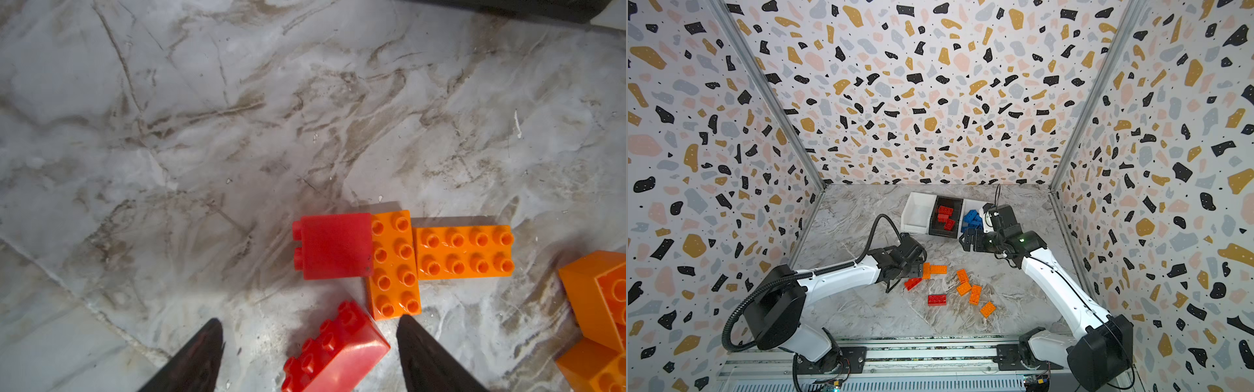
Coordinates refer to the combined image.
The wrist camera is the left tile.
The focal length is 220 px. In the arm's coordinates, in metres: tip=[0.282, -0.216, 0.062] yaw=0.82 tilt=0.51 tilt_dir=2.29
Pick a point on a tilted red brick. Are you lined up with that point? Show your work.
Tilted red brick: pixel (337, 356)
Going straight down, the gripper lands at: (301, 291)
Offset right in the image ≈ 0.018 m
Offset up in the image ≈ -0.023 m
Image right, in the arm's axes = (cos(yaw), sin(yaw)) = (cos(0.82), sin(0.82)) = (0.682, 0.731)
Image up, in the arm's axes = (-sin(yaw), cos(yaw)) = (-0.731, 0.682)
Move = offset right × image right + offset up × image up = 0.018 × (0.682, 0.731) + (-0.023) × (-0.731, 0.682) = (0.029, -0.003) m
Target = tip + move = (0.282, -0.216) + (0.029, -0.003) = (0.311, -0.219) m
Length of the move = √(0.029² + (-0.003)²) = 0.029 m
Lined up (within 0.02 m)? 0.029 ≥ 0.02, so no
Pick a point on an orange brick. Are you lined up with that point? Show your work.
Orange brick: pixel (395, 265)
Going straight down, the gripper lands at: (301, 291)
Offset right in the image ≈ 0.059 m
Offset up in the image ≈ 0.018 m
Image right, in the arm's axes = (cos(yaw), sin(yaw)) = (cos(0.82), sin(0.82)) = (0.682, 0.731)
Image up, in the arm's axes = (-sin(yaw), cos(yaw)) = (-0.731, 0.682)
Move = offset right × image right + offset up × image up = 0.059 × (0.682, 0.731) + 0.018 × (-0.731, 0.682) = (0.027, 0.055) m
Target = tip + move = (0.282, -0.216) + (0.027, 0.055) = (0.309, -0.161) m
Length of the move = √(0.027² + 0.055²) = 0.061 m
Lined up (within 0.02 m)? 0.061 ≥ 0.02, so no
